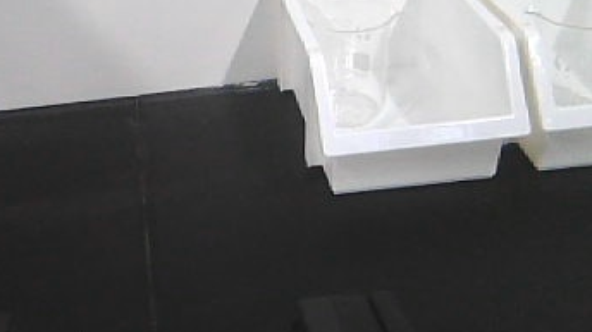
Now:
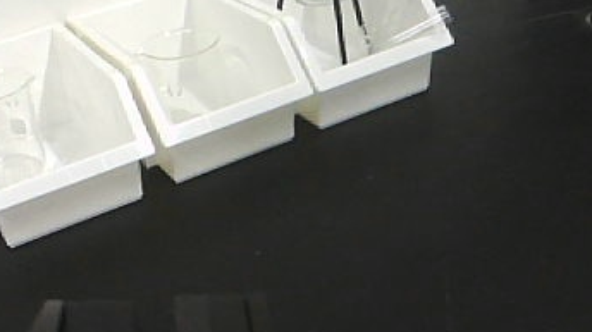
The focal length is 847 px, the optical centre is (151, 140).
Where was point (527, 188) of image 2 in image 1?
out of view
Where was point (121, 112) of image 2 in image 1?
[500, 78]
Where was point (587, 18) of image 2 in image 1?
out of view
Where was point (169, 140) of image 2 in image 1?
[550, 123]
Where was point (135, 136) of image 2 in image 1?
[511, 110]
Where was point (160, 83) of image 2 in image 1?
[551, 52]
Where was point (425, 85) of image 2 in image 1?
out of view
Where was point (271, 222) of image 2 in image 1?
out of view
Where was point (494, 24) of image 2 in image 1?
out of view
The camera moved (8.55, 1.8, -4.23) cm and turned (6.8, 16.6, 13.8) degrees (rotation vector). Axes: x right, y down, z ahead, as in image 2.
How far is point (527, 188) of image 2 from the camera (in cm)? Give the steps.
Same point in image 1: out of view, so can't triangulate
Estimated depth ≈ 68.0 cm
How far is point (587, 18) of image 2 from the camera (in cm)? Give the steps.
Same point in image 1: out of view, so can't triangulate
Estimated depth ≈ 93.8 cm
